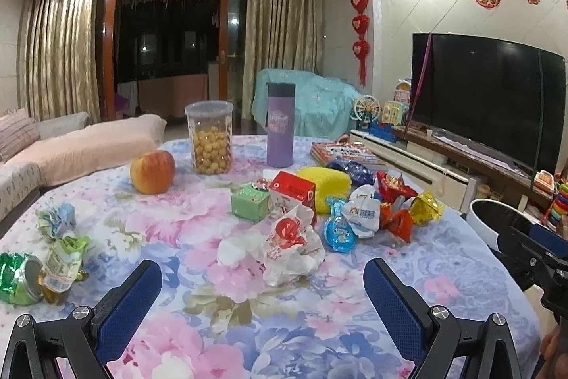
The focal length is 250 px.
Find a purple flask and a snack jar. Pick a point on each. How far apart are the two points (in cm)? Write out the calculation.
Purple flask: at (280, 124), depth ≈ 53.3 cm
Snack jar: at (209, 142), depth ≈ 50.3 cm
Difference in the image plane ≈ 15.7 cm
Depth difference = 53.3 - 50.3 = 3.0 cm
Total distance = sqrt(difference in the image plane^2 + depth difference^2) = sqrt(15.7^2 + 3.0^2) = 16.0 cm
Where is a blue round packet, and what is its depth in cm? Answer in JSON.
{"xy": [339, 233], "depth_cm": 30.8}
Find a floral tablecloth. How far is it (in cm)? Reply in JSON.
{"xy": [273, 347], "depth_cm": 17.9}
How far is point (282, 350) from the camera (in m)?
0.176
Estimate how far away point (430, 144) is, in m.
1.299
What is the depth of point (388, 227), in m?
0.327
